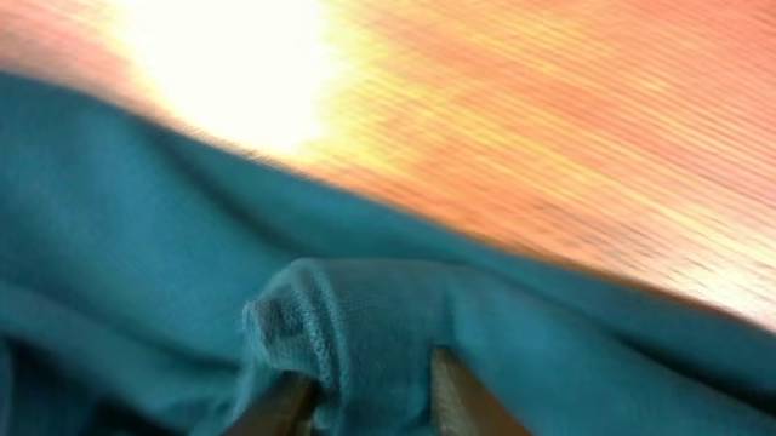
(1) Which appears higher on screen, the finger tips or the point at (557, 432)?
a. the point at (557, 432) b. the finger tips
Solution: b
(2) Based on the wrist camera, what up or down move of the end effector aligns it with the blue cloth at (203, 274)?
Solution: up by 0.4 centimeters
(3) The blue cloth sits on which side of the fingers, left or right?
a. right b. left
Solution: b
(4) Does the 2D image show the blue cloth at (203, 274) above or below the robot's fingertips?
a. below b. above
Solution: b
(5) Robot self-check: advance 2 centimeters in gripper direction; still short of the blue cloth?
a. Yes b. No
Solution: a
